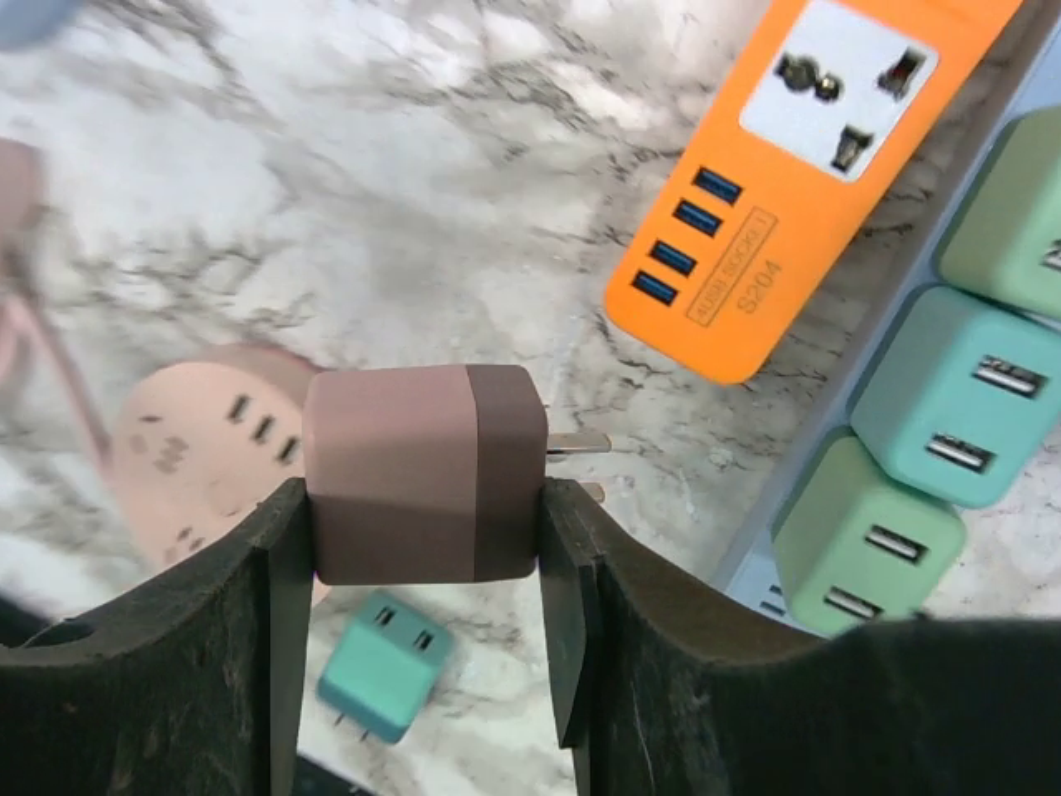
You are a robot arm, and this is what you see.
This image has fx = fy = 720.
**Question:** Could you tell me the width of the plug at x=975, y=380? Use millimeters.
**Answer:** 38 mm.

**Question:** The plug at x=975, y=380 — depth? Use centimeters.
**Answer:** 14.5 cm.

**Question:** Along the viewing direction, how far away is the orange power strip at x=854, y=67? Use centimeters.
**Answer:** 17.3 cm.

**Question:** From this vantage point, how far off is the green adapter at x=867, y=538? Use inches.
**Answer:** 6.4 in.

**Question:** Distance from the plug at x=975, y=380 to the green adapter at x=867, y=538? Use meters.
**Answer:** 0.041 m.

